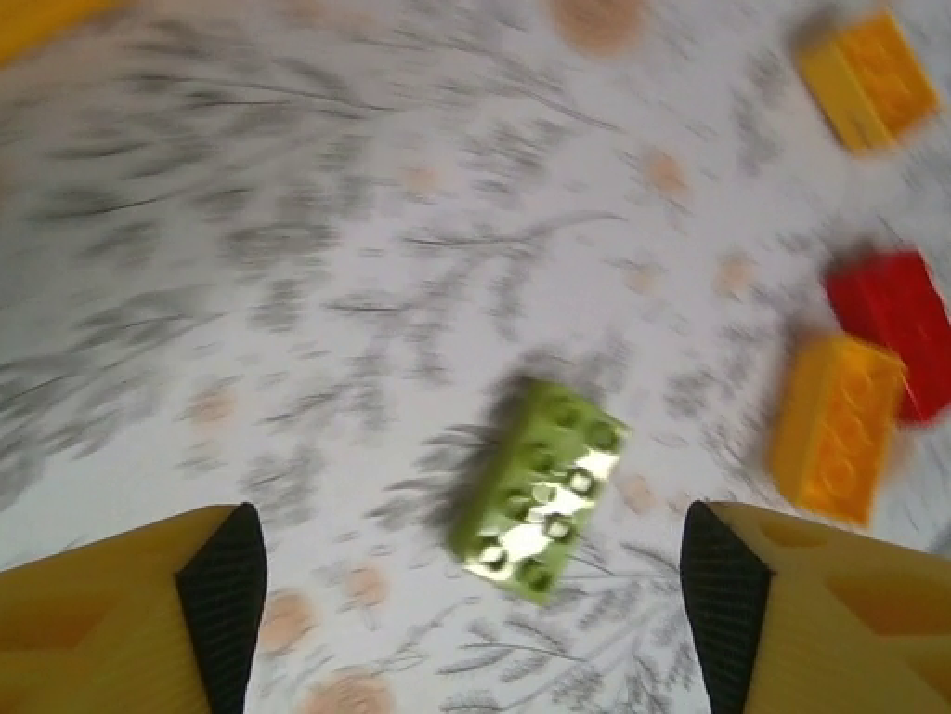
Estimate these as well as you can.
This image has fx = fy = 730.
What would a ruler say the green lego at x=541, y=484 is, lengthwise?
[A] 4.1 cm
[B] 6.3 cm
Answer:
[B]
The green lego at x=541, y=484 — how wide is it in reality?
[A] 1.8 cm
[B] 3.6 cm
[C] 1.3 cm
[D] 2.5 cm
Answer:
[B]
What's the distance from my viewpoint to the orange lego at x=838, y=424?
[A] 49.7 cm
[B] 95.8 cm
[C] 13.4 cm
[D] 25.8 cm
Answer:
[D]
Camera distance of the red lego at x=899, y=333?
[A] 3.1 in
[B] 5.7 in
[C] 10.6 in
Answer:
[C]
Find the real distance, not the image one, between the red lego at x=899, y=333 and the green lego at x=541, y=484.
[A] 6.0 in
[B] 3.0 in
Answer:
[A]
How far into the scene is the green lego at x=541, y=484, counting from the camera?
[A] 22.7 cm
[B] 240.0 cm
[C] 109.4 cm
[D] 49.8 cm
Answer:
[A]
